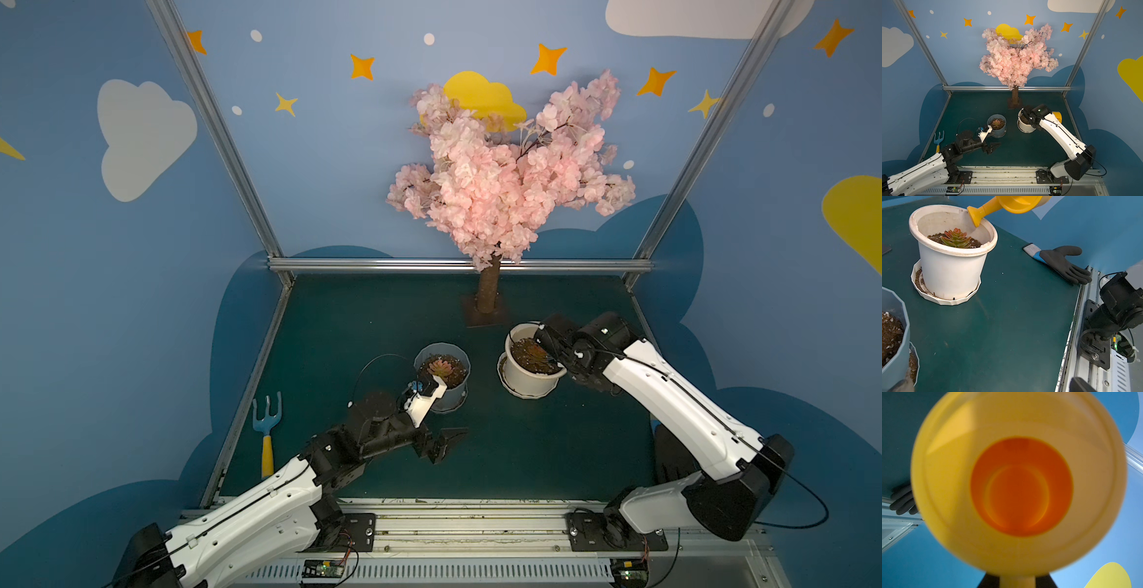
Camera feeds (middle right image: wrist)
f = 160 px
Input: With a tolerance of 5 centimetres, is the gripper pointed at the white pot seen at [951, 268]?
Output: no
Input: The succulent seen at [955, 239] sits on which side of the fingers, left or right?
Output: left
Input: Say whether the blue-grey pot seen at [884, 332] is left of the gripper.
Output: yes
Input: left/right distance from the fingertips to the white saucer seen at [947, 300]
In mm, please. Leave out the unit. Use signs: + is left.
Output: +96
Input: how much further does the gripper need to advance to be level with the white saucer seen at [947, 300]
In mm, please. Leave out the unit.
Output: 235
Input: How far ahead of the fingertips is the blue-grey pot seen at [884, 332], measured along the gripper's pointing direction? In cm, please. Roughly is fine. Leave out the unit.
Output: 10
